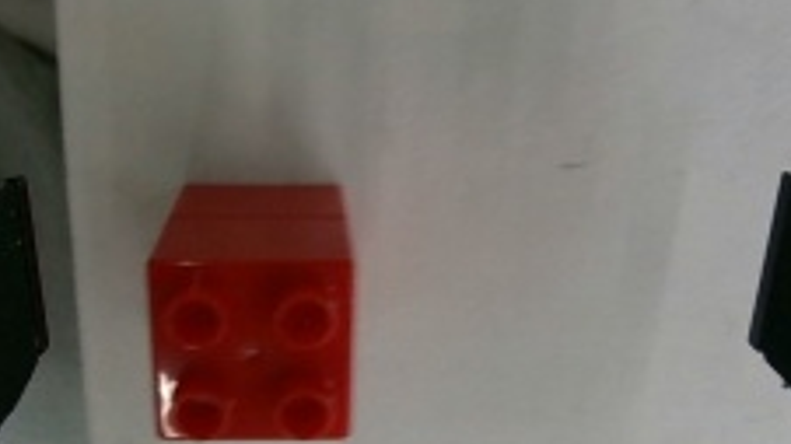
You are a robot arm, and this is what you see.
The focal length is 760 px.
Q: the red two-by-two brick at pixel 253,312, width
Measure in meters. A rough figure will do.
A: ~0.03 meters
Q: Which is the far one, the red two-by-two brick at pixel 253,312 or the white table at pixel 624,19?
A: the white table
Q: What's the length of the vector from the red two-by-two brick at pixel 253,312 to the white table at pixel 624,19 (meters)? A rough figure will do.
A: ~0.09 meters
